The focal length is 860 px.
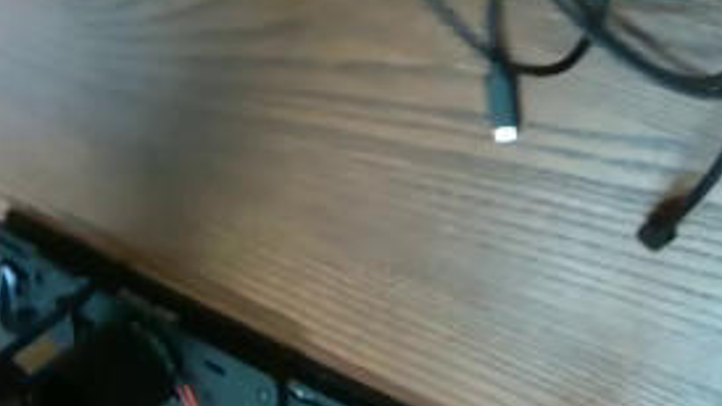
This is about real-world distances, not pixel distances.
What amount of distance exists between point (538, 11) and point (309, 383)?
258 mm

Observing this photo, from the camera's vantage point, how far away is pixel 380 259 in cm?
44.0

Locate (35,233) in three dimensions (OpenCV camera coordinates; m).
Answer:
(-0.212, 0.019, 0.589)

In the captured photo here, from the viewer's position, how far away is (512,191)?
375mm

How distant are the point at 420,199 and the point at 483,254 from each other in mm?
40

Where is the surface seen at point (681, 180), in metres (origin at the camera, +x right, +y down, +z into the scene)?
(0.126, -0.009, 0.327)

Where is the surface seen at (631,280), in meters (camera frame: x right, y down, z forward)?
(0.116, 0.033, 0.361)

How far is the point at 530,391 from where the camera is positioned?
423 mm

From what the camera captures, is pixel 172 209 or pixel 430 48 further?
pixel 172 209

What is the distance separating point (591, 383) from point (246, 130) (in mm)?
214

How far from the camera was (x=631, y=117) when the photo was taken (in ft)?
1.07

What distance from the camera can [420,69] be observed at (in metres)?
0.37

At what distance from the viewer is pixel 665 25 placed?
0.991 feet

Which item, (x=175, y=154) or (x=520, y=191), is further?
(x=175, y=154)

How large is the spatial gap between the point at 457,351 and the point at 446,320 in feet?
0.06

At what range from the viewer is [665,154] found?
12.81 inches

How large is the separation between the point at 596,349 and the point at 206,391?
24.7 cm

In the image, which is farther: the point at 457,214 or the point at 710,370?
the point at 457,214

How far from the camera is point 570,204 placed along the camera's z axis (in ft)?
1.18

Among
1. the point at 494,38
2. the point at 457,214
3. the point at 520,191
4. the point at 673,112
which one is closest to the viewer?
the point at 673,112

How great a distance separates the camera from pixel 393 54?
1.234 ft

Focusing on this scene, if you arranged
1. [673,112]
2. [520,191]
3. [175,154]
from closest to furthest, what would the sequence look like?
[673,112]
[520,191]
[175,154]

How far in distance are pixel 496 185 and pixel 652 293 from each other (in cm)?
8.1
